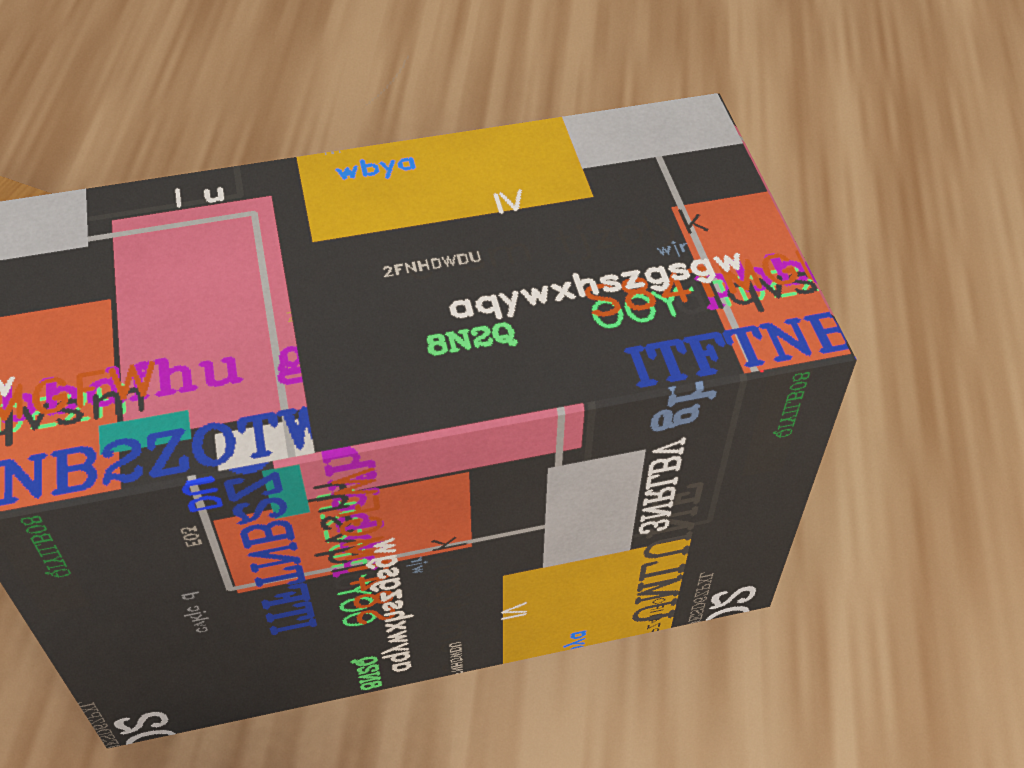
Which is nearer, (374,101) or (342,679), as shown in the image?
(342,679)

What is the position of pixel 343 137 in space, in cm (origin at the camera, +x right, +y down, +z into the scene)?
(-4.5, -6.6, 34.0)

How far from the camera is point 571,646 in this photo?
0.25 metres

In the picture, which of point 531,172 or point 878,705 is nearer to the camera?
point 531,172

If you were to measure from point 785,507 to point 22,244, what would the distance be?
0.14 m

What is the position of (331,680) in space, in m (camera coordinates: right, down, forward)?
(-0.033, 0.055, 0.234)

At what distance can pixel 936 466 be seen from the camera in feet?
0.90

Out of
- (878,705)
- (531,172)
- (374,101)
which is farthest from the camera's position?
(374,101)

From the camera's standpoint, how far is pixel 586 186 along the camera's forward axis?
0.699 feet

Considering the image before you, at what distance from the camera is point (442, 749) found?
23.6 centimetres

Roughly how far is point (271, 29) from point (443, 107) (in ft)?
0.20

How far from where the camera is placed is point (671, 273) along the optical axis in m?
0.20

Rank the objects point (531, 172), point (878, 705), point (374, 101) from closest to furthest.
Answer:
point (531, 172) < point (878, 705) < point (374, 101)

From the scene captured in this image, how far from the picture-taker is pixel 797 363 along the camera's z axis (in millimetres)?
190

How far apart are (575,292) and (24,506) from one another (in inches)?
3.41

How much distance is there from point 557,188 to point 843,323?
0.376ft

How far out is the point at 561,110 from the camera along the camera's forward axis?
34.7 centimetres

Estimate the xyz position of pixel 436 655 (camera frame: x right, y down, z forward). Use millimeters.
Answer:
(-14, 51, 236)

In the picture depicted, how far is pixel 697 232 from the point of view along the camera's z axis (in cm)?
20.7

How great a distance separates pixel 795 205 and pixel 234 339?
180 mm

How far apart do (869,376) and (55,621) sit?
0.18 m

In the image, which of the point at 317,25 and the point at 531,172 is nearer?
the point at 531,172

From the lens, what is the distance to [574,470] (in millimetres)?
197
